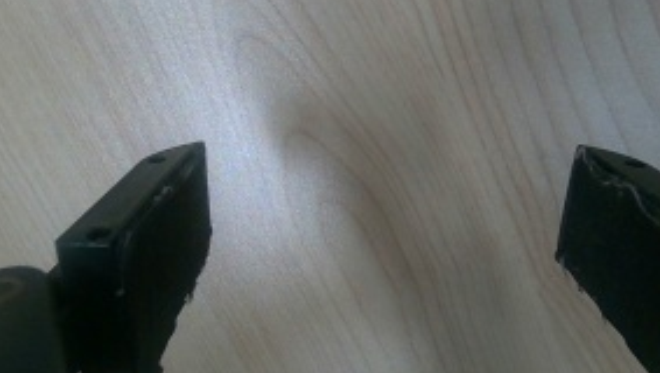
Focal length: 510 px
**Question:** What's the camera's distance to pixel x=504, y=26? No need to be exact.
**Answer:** 13 centimetres

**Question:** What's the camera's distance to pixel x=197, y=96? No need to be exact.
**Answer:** 14 centimetres

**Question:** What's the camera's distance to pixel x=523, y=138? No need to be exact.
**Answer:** 14 centimetres

